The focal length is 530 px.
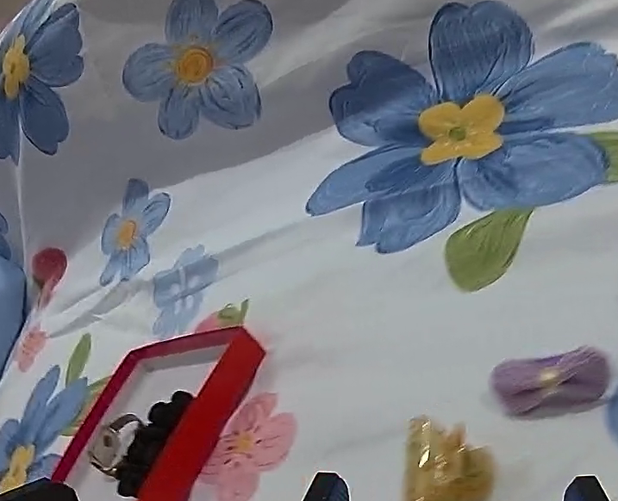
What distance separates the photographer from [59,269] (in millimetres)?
772

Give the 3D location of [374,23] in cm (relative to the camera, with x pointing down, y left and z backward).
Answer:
(-21.5, -4.9, -46.7)

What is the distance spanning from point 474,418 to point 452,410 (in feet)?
0.045

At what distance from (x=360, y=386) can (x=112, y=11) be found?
509mm

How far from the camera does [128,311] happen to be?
59.8 centimetres

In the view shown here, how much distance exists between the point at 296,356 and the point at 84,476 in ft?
0.865

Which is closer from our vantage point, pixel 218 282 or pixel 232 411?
pixel 232 411

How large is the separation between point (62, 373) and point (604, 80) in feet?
2.161

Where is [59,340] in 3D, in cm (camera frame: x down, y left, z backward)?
(10.5, 35.3, -67.9)

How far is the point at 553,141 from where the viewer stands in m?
0.347

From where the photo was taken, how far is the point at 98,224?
70.7cm

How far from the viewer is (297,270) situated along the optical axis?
0.413 meters

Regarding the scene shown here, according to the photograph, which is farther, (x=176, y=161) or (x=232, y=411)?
(x=176, y=161)

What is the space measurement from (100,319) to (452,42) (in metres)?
0.502

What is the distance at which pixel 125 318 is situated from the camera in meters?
0.596

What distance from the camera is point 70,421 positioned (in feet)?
1.689

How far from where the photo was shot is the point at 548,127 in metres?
0.368

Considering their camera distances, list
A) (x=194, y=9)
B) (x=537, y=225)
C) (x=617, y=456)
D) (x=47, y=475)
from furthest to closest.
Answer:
(x=194, y=9), (x=47, y=475), (x=537, y=225), (x=617, y=456)

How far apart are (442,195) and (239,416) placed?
0.687 feet

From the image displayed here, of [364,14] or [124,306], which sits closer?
[364,14]

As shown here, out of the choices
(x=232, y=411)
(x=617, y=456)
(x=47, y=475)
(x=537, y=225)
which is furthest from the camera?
(x=47, y=475)

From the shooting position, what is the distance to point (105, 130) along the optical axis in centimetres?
61.4

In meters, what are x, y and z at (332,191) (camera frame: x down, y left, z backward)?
(-0.052, -0.019, -0.473)
